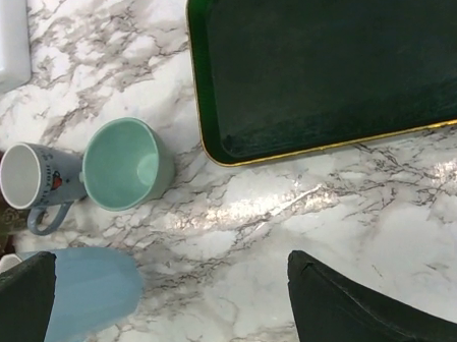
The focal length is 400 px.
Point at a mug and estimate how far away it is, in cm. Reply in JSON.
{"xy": [49, 171], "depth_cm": 40.5}
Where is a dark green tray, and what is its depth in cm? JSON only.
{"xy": [321, 54], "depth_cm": 33.3}
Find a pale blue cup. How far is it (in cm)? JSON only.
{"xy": [99, 283], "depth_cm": 34.1}
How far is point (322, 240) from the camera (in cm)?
33.8
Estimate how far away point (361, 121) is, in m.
0.316
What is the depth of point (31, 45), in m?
0.536
